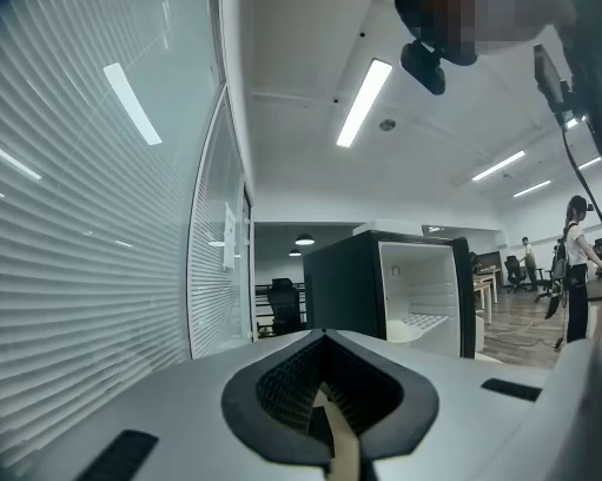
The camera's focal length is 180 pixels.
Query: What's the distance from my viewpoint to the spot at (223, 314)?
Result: 1.14 m
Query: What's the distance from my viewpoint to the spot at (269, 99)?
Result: 2.16 m
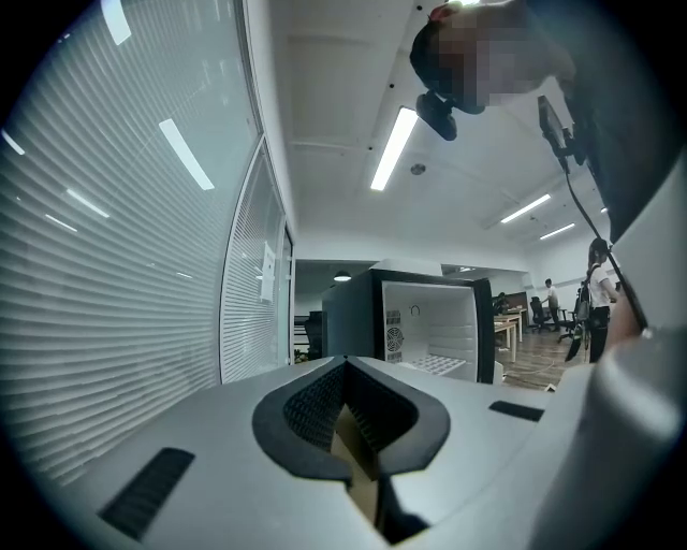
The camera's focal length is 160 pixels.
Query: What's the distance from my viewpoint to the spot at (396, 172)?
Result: 2.54 m
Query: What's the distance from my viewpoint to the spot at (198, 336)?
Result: 0.48 m
